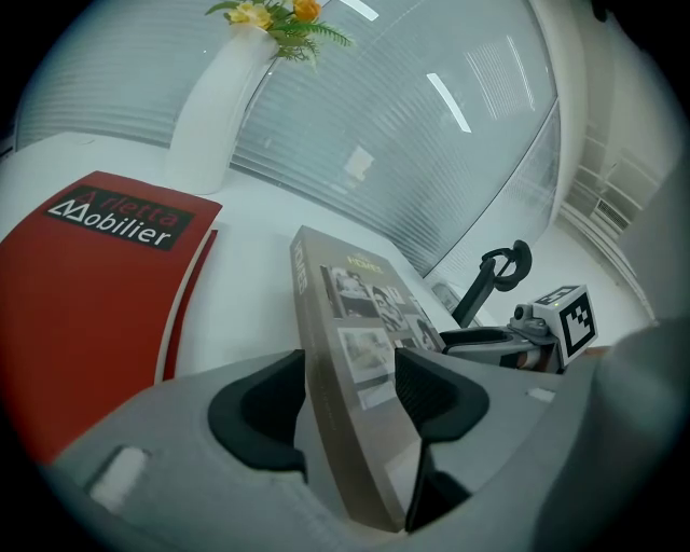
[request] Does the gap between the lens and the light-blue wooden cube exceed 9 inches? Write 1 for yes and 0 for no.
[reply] Not in this picture.
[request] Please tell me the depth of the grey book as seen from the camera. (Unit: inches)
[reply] 4.6 inches.
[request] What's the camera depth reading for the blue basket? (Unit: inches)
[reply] Not visible.
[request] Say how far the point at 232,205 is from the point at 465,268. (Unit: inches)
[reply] 57.4 inches.
